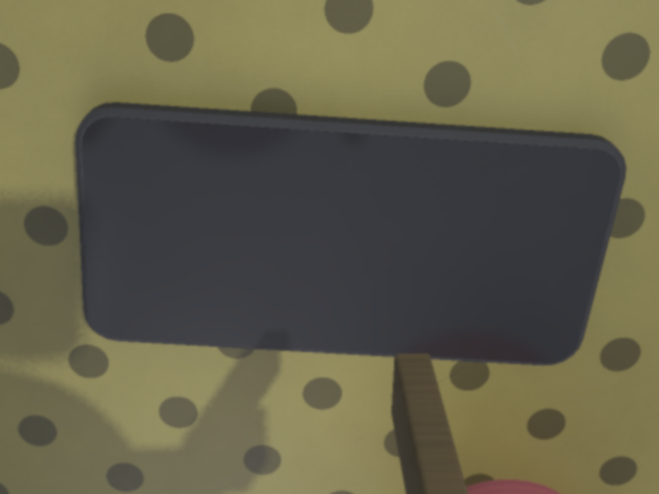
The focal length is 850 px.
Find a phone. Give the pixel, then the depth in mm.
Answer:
(341, 233), 228 mm

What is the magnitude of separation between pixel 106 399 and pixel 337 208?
0.097m

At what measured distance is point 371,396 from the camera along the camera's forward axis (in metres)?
0.262

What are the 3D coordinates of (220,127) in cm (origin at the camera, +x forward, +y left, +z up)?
(21.4, 2.7, 3.0)

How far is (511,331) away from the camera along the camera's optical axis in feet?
0.800

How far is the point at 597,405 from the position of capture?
0.266 meters

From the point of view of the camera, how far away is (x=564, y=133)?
22.5 cm

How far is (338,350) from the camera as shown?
0.244 meters

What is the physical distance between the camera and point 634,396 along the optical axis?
10.45 inches

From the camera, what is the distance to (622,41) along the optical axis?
0.218 m

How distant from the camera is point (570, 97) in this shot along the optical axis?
0.733ft

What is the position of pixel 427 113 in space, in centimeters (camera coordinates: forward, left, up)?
(22.4, -2.6, 3.5)

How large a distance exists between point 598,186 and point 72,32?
0.461 feet
